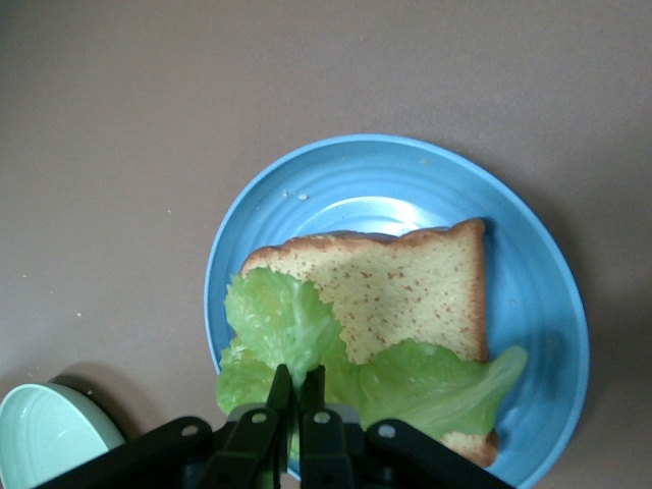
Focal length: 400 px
> Which sits closer to the camera, the spot at pixel column 235, row 223 or the bread slice at pixel column 409, row 291, in this frame?
bread slice at pixel column 409, row 291
> Checking: how far is the spot at pixel column 235, row 223 from the bread slice at pixel column 409, row 291? Measure in inches.
4.2
> I'd like to know the distance between the spot at pixel column 310, row 241 and the spot at pixel column 212, row 107. Measure in inches.
4.6
> From where this photo was taken, how far away is the spot at pixel column 150, row 30? Measure in inches.
10.6
> Say the depth of the spot at pixel column 65, row 445. Measure in inches.
14.4
> How far is the spot at pixel column 139, row 398 to the spot at pixel column 65, row 445? Measure in inches.
4.4
